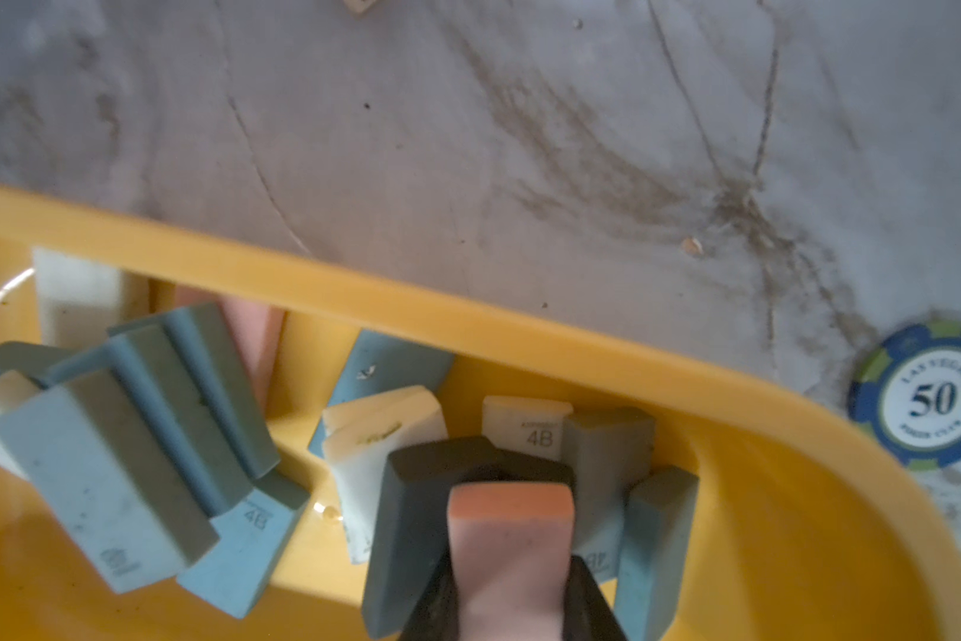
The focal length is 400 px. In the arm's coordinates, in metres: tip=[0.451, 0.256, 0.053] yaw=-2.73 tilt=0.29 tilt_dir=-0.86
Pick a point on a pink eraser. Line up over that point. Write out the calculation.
Pink eraser: pixel (510, 571)
Spot straight below the gripper: (515, 580)
Offset right in the picture ≈ 0.000 m
Offset up in the picture ≈ 0.010 m
Picture right, in the arm's axes = (cos(yaw), sin(yaw)) = (cos(-2.73), sin(-2.73)) = (-0.916, -0.400)
Picture up, in the arm's axes = (-sin(yaw), cos(yaw)) = (0.400, -0.916)
Move = offset right × picture right + offset up × picture up = 0.000 × (-0.916, -0.400) + 0.010 × (0.400, -0.916) = (0.004, -0.009) m
Target = tip + move = (0.451, 0.256) + (0.004, -0.009) = (0.455, 0.247) m
Distance to move = √(0.004² + (-0.009)²) = 0.010 m
Lined up to begin with (within 0.02 m)? 0.010 < 0.02, so yes
